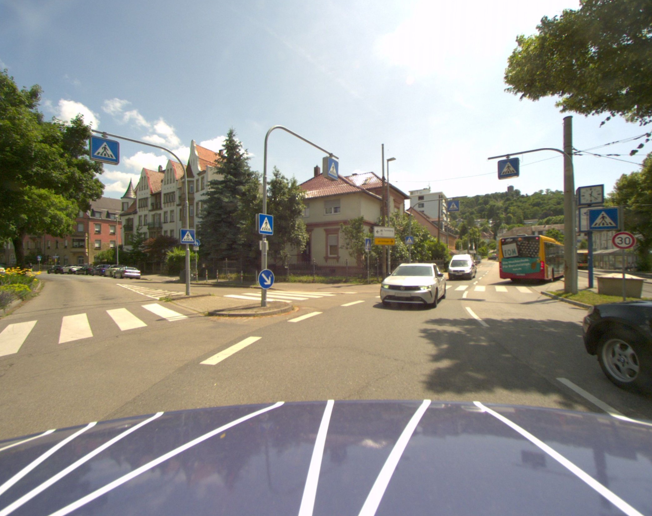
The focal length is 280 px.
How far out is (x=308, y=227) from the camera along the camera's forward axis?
2687 cm

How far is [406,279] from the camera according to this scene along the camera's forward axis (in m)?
9.90

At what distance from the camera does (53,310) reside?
34.6ft

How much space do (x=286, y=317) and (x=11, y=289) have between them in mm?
12937

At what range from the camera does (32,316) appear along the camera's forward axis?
9.51m

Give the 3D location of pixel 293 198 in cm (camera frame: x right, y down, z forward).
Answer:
(-219, -419, 2015)

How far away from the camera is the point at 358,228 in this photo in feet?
66.1

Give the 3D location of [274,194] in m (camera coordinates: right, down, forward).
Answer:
(-3.73, -4.74, 21.20)

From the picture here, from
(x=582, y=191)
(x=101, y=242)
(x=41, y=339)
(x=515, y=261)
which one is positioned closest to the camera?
(x=41, y=339)

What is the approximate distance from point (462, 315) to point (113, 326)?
9640mm

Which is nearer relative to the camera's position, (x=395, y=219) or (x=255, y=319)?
(x=255, y=319)

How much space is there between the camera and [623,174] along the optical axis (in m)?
37.6

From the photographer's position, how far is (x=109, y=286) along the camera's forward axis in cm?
2057

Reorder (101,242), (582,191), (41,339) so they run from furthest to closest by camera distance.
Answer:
(101,242)
(582,191)
(41,339)

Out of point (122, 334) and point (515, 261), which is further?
point (515, 261)

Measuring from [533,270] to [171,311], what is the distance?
19.9 metres

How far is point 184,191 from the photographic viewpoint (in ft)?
140

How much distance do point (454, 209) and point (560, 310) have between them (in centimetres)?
1249

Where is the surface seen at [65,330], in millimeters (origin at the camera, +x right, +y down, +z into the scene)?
(-6554, 1830, 7349)

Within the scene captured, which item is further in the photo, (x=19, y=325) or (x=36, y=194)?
(x=36, y=194)

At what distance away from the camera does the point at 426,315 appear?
844cm

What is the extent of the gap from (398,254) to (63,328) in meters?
20.5

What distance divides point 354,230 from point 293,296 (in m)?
9.12
